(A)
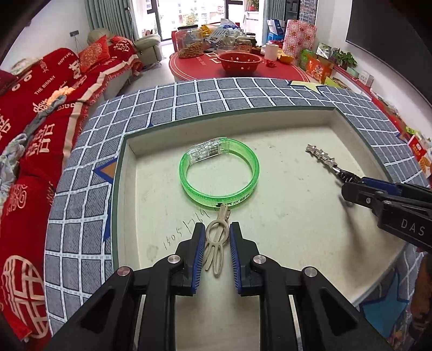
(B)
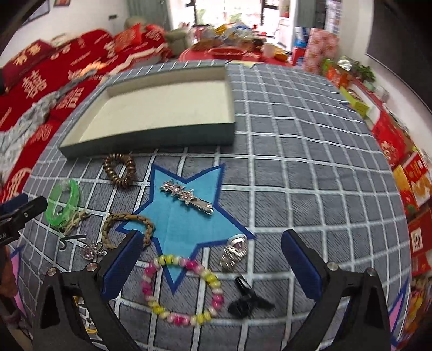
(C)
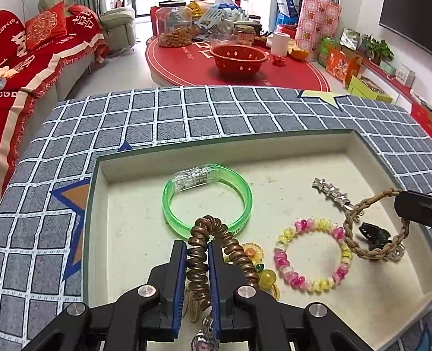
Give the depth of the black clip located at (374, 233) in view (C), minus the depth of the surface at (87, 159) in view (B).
-4.3 centimeters
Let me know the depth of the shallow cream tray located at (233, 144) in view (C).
21.7 centimeters
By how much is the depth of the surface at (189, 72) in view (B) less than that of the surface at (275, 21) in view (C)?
233.0 centimeters
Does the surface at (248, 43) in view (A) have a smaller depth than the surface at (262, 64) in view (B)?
nope
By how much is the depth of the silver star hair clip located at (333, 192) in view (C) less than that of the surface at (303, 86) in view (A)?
8.2 centimeters
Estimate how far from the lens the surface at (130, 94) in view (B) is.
30.0 centimeters
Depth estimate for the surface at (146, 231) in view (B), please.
14.4 centimeters
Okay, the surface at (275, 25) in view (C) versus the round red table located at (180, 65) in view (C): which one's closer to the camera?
the round red table located at (180, 65) in view (C)
